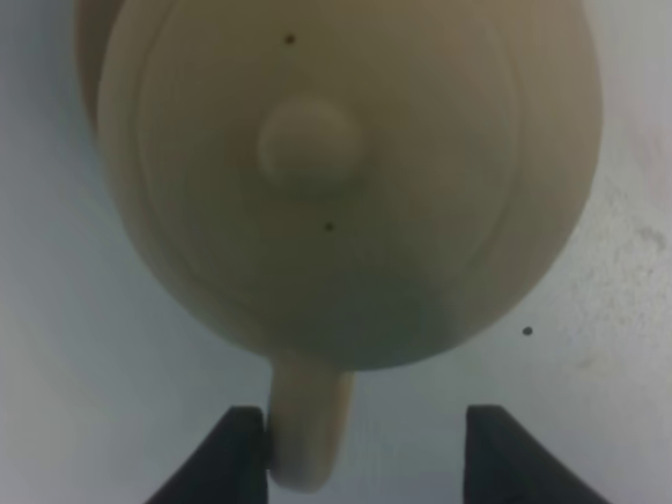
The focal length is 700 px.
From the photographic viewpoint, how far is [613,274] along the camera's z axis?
0.574ft

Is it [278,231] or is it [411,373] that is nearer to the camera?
[278,231]

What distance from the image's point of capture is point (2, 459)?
21.6 cm

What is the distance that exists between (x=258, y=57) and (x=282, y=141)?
13 millimetres

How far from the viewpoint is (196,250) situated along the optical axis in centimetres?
11.3

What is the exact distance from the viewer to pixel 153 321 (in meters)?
0.193

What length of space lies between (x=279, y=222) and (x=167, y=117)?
23 mm

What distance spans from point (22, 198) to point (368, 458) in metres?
0.117

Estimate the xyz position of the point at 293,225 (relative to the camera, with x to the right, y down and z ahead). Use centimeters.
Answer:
(-0.7, -0.4, 10.8)

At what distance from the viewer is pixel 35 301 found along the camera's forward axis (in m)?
0.194

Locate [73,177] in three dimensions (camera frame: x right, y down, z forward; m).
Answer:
(-0.066, -0.019, 0.180)

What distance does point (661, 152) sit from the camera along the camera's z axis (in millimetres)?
163

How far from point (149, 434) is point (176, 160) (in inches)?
4.83

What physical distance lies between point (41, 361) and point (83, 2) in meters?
0.100

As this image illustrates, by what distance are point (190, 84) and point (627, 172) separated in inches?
4.29

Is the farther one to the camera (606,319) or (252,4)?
(606,319)

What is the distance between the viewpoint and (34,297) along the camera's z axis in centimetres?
19.4

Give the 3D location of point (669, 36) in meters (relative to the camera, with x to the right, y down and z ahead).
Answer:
(0.073, -0.047, 0.154)

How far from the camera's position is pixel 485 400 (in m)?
0.192

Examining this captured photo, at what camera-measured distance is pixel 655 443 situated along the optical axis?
0.191 metres

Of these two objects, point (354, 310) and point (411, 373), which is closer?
point (354, 310)
